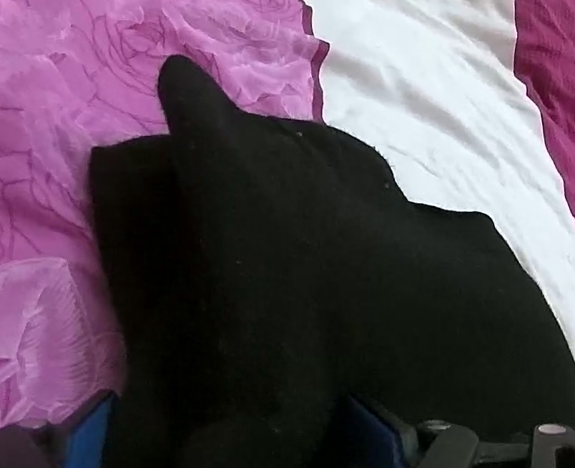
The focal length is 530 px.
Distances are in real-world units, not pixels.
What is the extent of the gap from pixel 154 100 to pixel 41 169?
9.4 centimetres

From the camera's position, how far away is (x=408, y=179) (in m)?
0.352

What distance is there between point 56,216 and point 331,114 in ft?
0.708

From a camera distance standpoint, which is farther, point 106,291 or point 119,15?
point 119,15

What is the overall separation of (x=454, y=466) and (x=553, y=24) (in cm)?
68.1

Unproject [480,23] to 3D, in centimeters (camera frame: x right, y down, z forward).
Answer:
(24.0, -25.9, 59.0)

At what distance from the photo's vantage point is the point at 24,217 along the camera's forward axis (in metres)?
0.181

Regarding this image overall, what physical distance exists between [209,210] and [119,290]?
57 mm

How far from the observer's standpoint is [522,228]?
1.300 ft

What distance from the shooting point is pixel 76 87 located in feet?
0.761

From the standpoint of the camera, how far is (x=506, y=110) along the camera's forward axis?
51.9 cm

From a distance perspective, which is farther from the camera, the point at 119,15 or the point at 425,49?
the point at 425,49

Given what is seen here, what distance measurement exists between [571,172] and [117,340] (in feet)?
1.670

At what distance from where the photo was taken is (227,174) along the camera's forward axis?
5.94 inches

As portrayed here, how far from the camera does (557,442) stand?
81 mm

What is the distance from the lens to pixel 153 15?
308mm

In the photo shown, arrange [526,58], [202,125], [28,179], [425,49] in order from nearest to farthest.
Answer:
[202,125] < [28,179] < [425,49] < [526,58]

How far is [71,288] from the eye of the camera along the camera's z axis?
17.6 cm

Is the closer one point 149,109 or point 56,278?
point 56,278

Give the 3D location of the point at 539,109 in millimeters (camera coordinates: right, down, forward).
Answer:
(296, -148, 563)

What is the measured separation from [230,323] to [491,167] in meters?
0.362

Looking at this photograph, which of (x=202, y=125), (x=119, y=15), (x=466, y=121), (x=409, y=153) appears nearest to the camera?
(x=202, y=125)

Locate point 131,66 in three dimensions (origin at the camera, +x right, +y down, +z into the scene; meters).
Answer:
(-0.083, -0.092, 0.272)
